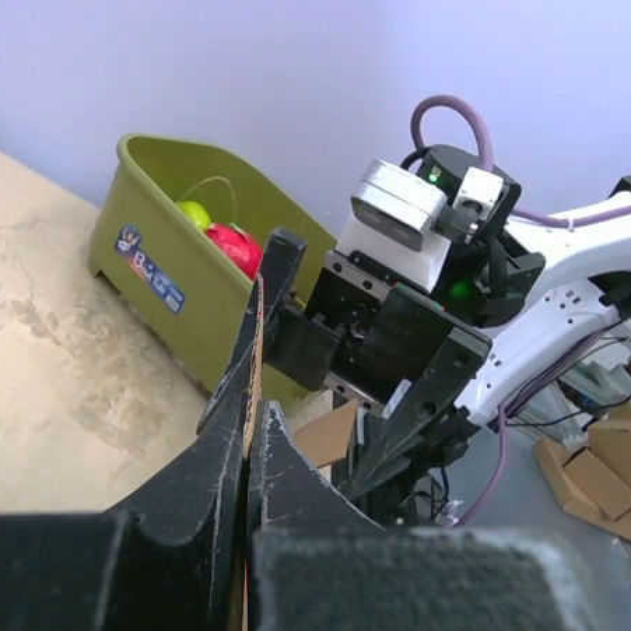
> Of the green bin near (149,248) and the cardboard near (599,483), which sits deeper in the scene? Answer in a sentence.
Of the green bin near (149,248) and the cardboard near (599,483), the more distant from the viewpoint is the cardboard.
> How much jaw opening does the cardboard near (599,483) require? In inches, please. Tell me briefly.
The estimated width of the cardboard near (599,483) is 2.4 in.
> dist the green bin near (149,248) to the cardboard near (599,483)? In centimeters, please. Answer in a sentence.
A string stretched from the green bin near (149,248) to the cardboard near (599,483) would measure 84.5 cm.
